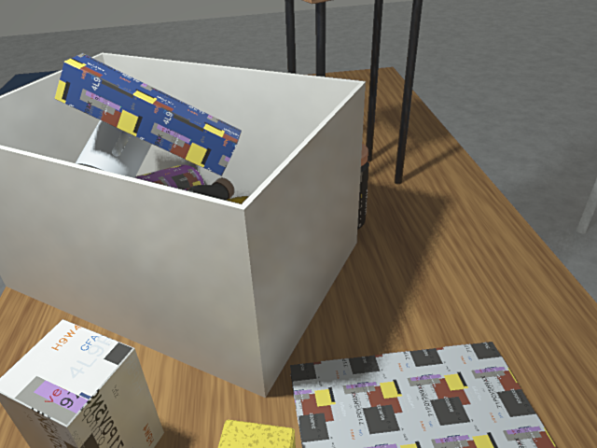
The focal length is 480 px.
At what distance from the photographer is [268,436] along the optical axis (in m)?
0.39

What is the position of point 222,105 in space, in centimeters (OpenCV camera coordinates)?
(-9.8, -15.2, 61.3)

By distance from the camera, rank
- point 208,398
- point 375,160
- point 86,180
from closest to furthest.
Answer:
point 86,180 → point 208,398 → point 375,160

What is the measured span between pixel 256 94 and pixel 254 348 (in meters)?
0.31

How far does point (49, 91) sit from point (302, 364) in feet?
1.49

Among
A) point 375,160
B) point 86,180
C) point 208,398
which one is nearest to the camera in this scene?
point 86,180

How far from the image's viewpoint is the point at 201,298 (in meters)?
0.42

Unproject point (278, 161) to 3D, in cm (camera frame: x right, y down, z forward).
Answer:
(-2.7, -8.2, 62.5)

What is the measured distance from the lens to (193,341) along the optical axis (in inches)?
18.26

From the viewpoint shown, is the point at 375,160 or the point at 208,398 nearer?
the point at 208,398

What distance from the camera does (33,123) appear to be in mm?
576

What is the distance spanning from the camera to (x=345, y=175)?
1.754 feet

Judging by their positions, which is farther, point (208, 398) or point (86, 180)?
point (208, 398)

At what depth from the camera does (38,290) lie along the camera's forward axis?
1.837 ft

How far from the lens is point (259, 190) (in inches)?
13.87

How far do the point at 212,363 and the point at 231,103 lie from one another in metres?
0.32

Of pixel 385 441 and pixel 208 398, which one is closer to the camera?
pixel 385 441

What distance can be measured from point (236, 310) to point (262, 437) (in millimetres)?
104

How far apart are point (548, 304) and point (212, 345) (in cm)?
37.3

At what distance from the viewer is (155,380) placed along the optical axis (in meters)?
0.48

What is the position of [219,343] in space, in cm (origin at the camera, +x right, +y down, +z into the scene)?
(-7.4, 11.1, 44.5)

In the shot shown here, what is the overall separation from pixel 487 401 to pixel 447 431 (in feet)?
0.17

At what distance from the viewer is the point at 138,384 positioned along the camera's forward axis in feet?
1.24
